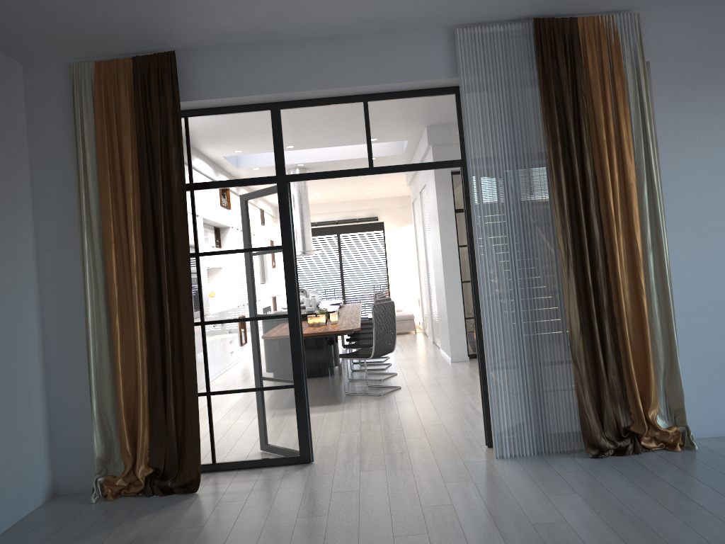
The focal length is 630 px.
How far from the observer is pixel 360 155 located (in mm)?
4707

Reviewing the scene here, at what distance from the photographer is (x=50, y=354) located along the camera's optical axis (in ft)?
14.6

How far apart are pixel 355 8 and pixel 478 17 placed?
3.01ft

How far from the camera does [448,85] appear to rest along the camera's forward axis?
4.67m

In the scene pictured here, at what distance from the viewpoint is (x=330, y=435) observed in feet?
17.7

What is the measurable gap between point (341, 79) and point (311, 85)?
0.22 metres

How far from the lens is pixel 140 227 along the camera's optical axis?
4.42m

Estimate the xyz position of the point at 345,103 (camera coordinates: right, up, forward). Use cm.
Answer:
(-13, 114, 471)

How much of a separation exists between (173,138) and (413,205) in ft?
29.0

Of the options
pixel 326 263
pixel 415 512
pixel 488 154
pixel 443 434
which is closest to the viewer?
pixel 415 512

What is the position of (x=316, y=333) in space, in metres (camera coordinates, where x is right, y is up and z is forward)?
(-0.48, -0.81, 6.52)

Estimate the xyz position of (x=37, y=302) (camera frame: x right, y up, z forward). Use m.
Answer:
(-2.30, -0.33, 4.44)

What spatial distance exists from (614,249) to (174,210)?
304 centimetres

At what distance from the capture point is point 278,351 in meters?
4.67

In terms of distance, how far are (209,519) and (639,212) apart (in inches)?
137

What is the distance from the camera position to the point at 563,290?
425 centimetres

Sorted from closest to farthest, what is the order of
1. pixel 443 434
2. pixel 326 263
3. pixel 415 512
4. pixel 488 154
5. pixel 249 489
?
pixel 415 512 < pixel 249 489 < pixel 488 154 < pixel 443 434 < pixel 326 263

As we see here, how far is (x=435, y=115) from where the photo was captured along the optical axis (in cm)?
471

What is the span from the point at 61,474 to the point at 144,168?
7.35 feet

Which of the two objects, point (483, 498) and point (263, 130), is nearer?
point (483, 498)

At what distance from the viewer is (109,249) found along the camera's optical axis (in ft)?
14.3

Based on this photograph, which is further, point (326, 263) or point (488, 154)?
point (326, 263)

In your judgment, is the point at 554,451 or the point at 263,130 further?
the point at 263,130
